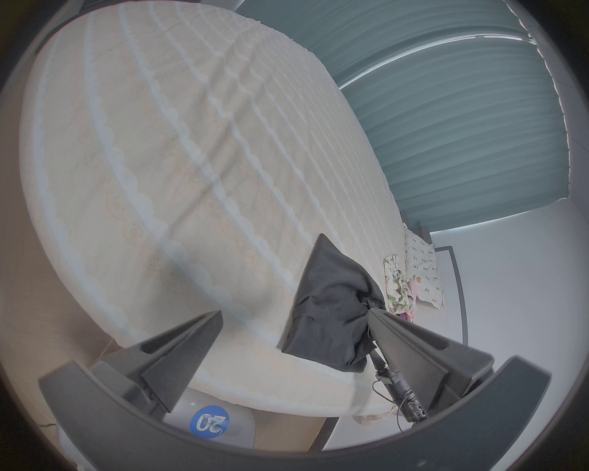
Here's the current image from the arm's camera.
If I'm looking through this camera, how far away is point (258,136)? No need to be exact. Depth: 22 cm.
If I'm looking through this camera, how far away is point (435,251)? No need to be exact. Depth: 130 cm.
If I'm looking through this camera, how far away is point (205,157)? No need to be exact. Depth: 16 cm.
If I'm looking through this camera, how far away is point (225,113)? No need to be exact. Depth: 18 cm.
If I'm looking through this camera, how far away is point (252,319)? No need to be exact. Depth: 16 cm.
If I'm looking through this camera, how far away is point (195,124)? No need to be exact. Depth: 15 cm.
